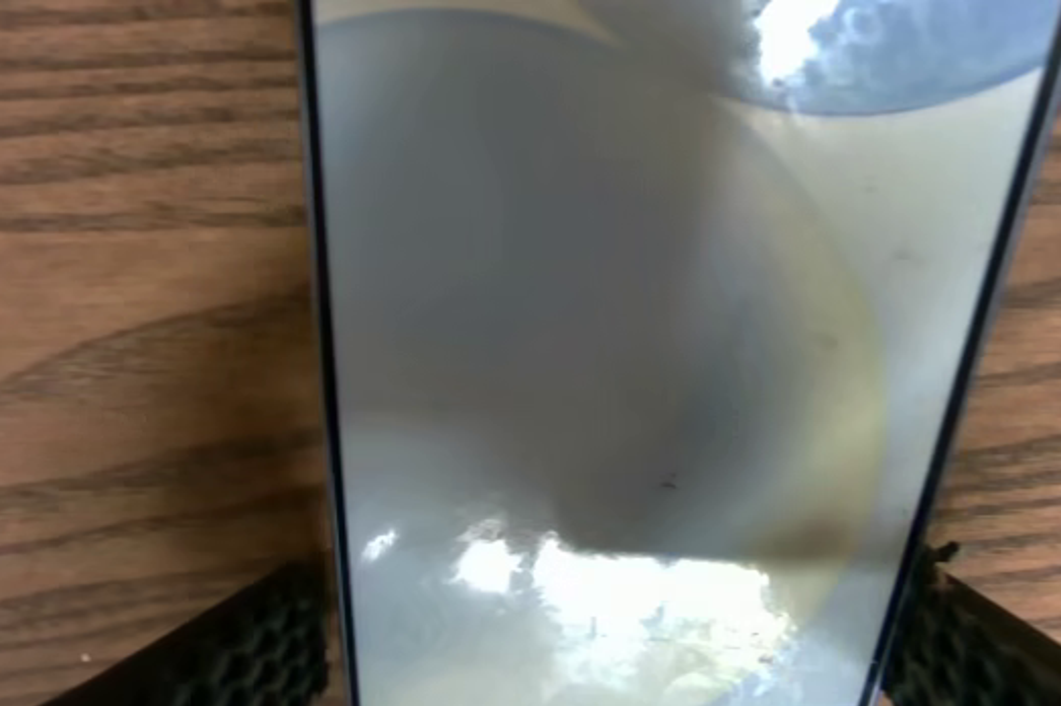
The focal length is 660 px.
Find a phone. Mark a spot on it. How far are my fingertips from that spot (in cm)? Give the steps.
Where the fingertips would meet: at (573, 599), depth: about 9.5 cm
Phone: at (666, 201), depth: about 7.0 cm
Ahead = object depth - fingertip depth = 7.0 - 9.5 = -2.5 cm
Right of the fingertips: about 1.0 cm
Down from the fingertips: about -5.1 cm
Straight-line distance = sqrt(ahead^2 + right^2 + down^2) = sqrt((-2.5)^2 + 1.0^2 + (-5.1)^2) = 5.8 cm
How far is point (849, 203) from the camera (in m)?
0.070
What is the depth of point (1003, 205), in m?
0.071
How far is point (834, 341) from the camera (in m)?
0.075
